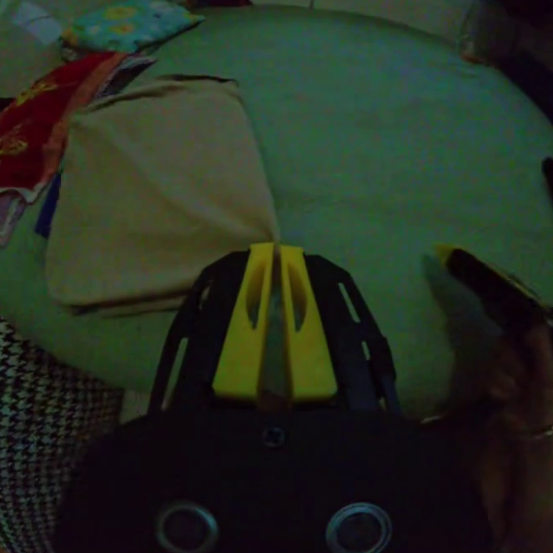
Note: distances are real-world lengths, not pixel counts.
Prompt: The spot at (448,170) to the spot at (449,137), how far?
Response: About 0.118 m.

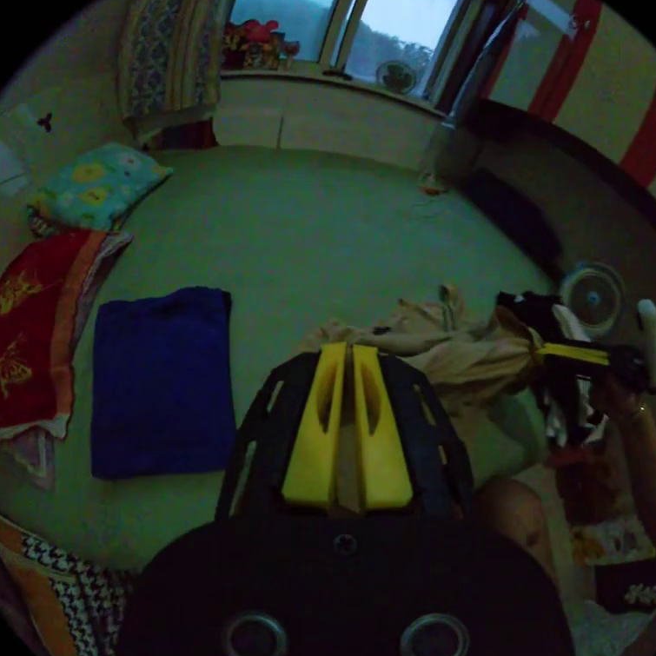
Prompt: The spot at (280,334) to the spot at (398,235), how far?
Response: About 0.593 m.

